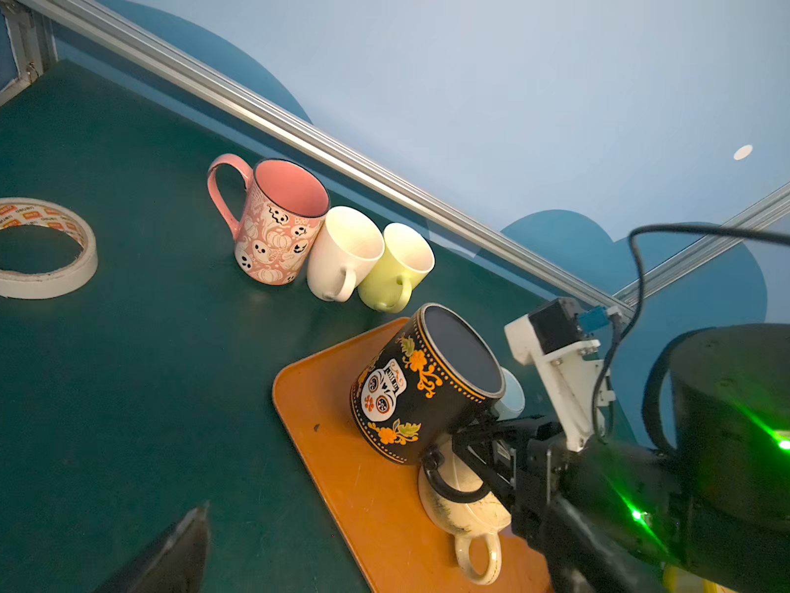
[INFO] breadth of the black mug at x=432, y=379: 0.094 m.
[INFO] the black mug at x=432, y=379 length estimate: 0.140 m.
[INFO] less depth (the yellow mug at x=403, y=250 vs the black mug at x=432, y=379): The black mug.
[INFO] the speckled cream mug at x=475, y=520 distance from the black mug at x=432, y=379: 0.150 m.
